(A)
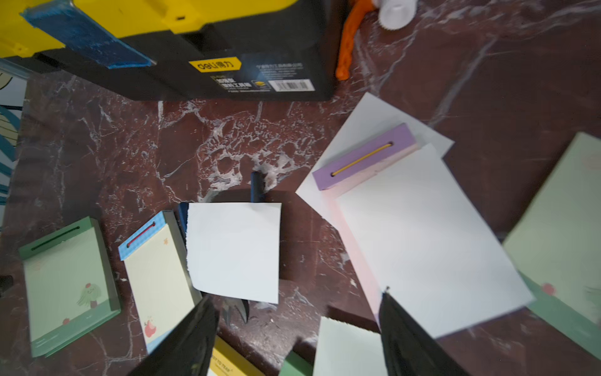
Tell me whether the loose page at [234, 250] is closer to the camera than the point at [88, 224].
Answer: Yes
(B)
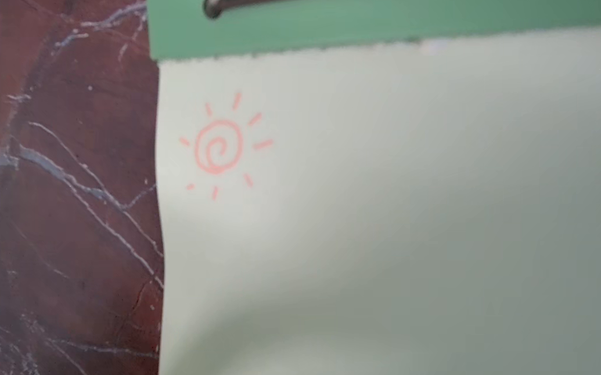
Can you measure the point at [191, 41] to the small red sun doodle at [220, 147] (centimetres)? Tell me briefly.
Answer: Looks like 2.2 centimetres.
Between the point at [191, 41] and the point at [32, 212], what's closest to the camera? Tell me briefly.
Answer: The point at [191, 41].
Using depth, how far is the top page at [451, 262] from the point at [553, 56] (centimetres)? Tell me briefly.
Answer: About 3.4 centimetres.
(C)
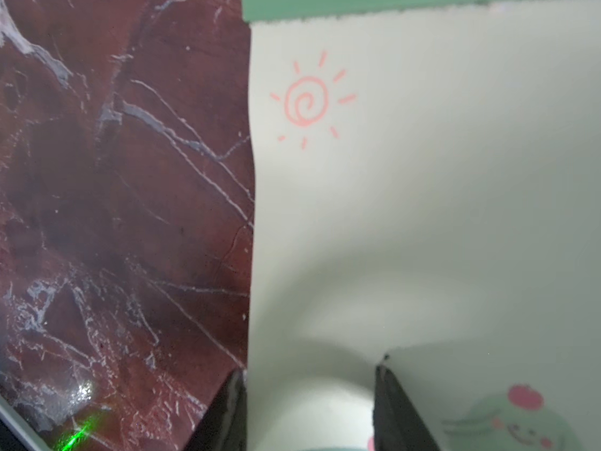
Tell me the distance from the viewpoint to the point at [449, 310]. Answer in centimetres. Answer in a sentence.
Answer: The camera is 8.5 centimetres from the point at [449, 310].
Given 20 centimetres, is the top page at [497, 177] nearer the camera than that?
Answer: Yes
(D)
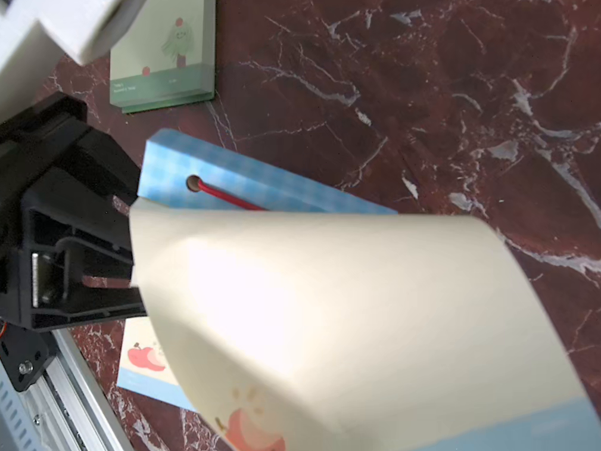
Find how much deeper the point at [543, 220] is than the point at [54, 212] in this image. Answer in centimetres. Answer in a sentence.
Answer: It's 9.9 centimetres deeper.
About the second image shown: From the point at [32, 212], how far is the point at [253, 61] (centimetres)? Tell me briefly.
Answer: roughly 9.9 centimetres
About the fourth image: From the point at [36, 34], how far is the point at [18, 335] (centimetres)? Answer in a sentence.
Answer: I'd say 35.3 centimetres.
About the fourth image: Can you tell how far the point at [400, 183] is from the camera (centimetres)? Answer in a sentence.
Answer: It's about 25.2 centimetres away.
